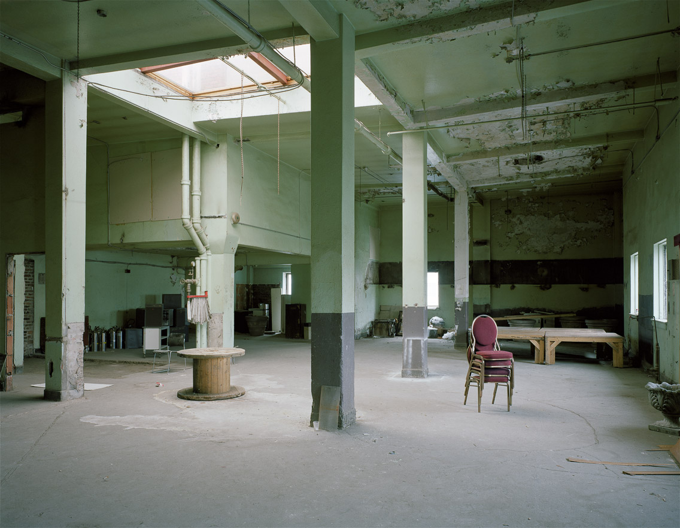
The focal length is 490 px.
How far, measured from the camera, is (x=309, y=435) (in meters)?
4.95

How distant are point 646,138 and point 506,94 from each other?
3.59 m

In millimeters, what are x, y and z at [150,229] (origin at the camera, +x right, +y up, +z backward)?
(-4035, 727, -10352)

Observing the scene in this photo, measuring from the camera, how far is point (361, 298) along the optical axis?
16547 mm

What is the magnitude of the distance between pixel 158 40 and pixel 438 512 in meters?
6.33

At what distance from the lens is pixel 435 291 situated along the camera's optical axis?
17938 millimetres

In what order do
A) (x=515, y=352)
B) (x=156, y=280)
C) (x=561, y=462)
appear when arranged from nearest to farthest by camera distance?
(x=561, y=462) < (x=515, y=352) < (x=156, y=280)

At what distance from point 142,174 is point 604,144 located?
379 inches

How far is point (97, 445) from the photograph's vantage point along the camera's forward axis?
183 inches

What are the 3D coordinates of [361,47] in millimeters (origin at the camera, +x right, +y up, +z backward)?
(258, 2622, -5898)

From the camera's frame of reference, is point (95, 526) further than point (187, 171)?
No

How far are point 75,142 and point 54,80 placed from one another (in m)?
0.91

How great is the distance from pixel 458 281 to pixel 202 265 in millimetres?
6943

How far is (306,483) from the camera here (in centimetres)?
372

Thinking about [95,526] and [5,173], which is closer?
[95,526]

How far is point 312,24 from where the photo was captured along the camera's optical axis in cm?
519

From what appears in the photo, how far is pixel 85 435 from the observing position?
197 inches

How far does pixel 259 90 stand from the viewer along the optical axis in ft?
26.6

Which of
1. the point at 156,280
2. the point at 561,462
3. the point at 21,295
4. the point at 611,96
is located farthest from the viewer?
the point at 156,280

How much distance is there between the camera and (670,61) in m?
6.75

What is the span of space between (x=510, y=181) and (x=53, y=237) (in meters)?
11.1

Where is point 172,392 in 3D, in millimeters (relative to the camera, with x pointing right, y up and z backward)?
(-2485, -1902, -7219)

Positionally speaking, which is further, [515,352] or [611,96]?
[515,352]
